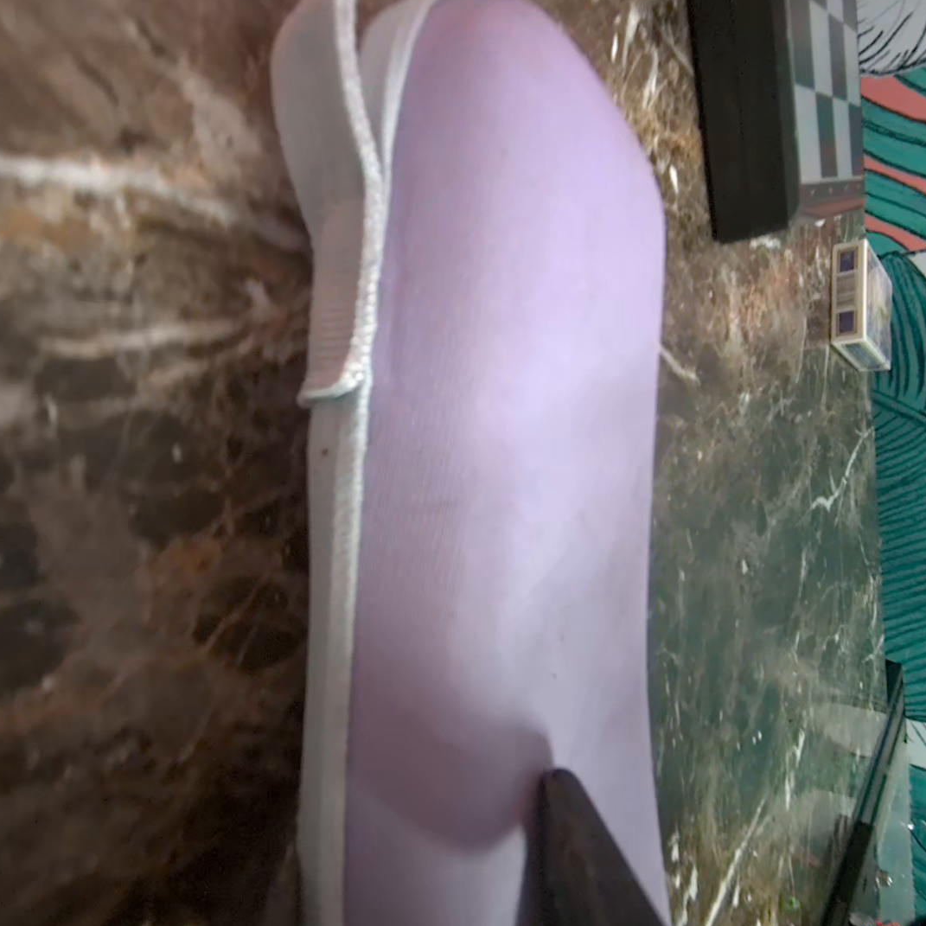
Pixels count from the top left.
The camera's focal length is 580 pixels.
the checkered board @ (815, 86) lateral side relative to the gripper:
Right.
Wrist-cam up/down from the tool axis toward the checkered board @ (815, 86):
Up.
depth of the checkered board @ (815, 86):
0.241 m.
